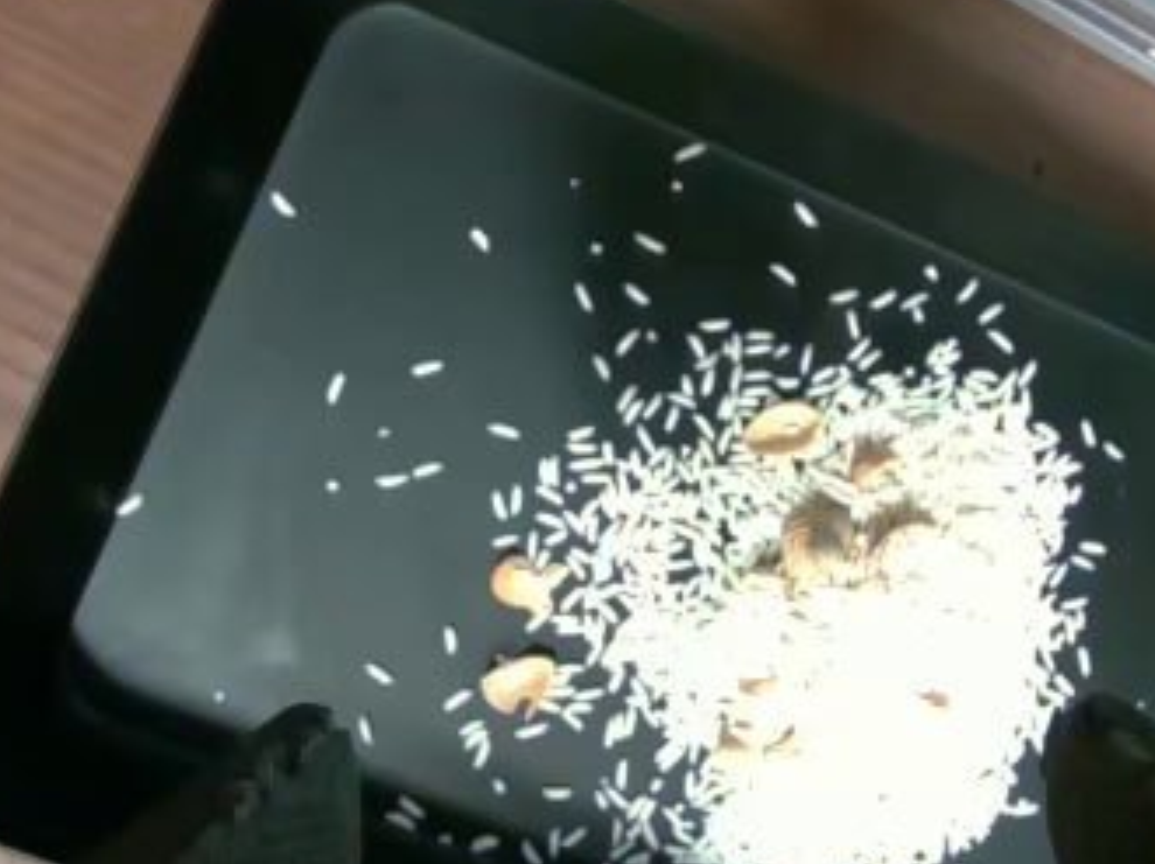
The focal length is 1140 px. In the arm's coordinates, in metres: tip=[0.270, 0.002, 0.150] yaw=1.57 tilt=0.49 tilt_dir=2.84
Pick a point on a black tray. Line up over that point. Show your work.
Black tray: at (498, 113)
Going straight down, the gripper lands at: (575, 518)
Gap right in the picture: about -0.018 m
Gap up in the picture: about 0.088 m
Picture right, in the arm's axes = (cos(yaw), sin(yaw)) = (cos(1.57), sin(1.57)) = (0.001, 1.000)
Picture up, in the arm's axes = (-sin(yaw), cos(yaw)) = (-1.000, 0.001)
Move = gap right * picture right + gap up * picture up = -0.018 * (0.001, 1.000) + 0.088 * (-1.000, 0.001) = (-0.088, -0.018) m
New position = tip + move = (0.270, 0.002) + (-0.088, -0.018) = (0.182, -0.016) m
Distance to move = sqrt((-0.088)^2 + (-0.018)^2) = 0.090 m
Already lined up (within 0.02 m)? 0.090 >= 0.02, so no
